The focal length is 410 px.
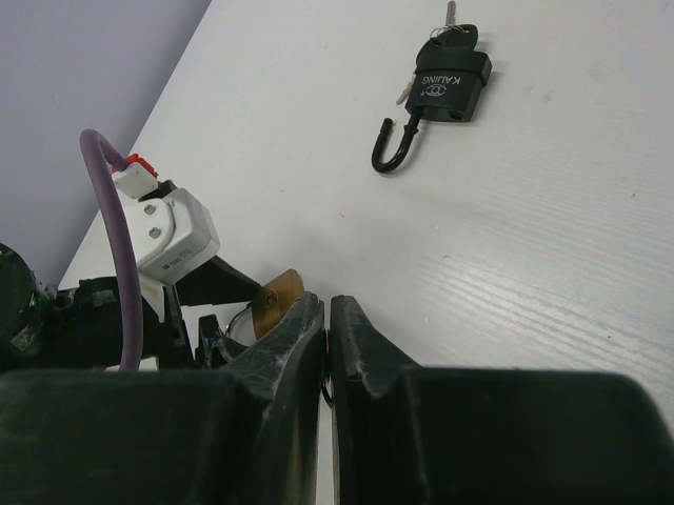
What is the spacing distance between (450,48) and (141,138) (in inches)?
21.81

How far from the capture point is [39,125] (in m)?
0.634

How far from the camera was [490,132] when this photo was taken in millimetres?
309

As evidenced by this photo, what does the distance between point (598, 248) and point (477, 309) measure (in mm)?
79

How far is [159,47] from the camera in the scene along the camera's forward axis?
0.709 m

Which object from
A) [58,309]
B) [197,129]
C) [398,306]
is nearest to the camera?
[58,309]

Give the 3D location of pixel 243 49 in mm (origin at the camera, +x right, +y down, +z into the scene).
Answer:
(-128, -283, 582)

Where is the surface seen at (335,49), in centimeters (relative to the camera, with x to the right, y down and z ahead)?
(0.1, -22.1, 45.5)

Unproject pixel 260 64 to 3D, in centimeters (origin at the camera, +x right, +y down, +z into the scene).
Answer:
(-9.7, -24.3, 54.0)

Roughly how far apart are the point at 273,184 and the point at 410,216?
0.174 meters

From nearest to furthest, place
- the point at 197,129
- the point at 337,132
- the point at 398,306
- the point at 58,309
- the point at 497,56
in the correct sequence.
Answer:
the point at 58,309
the point at 398,306
the point at 497,56
the point at 337,132
the point at 197,129

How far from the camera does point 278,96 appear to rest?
49.0 cm

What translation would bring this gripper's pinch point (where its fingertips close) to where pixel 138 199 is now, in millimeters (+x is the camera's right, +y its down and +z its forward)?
(-112, -48, 91)

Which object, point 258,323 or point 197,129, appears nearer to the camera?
point 258,323

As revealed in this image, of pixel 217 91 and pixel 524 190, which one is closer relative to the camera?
pixel 524 190

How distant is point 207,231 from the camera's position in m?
0.230

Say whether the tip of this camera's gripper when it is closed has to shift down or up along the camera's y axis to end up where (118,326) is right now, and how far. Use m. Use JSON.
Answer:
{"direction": "down", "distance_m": 0.030}

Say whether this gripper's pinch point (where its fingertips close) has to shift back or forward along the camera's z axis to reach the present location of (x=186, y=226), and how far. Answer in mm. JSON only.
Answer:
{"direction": "forward", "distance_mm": 70}

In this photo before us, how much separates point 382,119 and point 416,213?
0.353 feet

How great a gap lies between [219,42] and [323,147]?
1.171 ft

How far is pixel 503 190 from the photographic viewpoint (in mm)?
287

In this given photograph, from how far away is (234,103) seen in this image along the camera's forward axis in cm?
54.6

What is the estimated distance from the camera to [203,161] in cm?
54.2

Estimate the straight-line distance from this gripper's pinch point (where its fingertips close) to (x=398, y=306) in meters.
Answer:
0.165

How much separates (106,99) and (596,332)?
0.756 meters

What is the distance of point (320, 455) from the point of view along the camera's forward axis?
30.3 cm

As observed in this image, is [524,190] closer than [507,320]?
No
